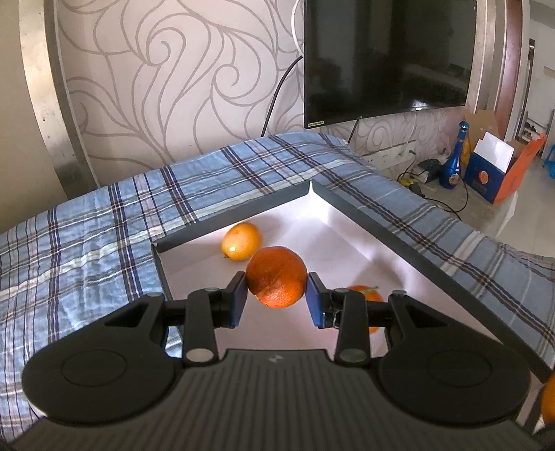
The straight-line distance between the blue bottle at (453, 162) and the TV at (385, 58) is 645 millimetres.
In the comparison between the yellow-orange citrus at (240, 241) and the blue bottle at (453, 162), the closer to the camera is the yellow-orange citrus.
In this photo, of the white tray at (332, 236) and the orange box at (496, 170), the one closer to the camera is the white tray.
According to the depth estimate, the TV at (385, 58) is 523 millimetres from the camera.
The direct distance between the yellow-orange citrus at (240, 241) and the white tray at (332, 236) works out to 90 millimetres.
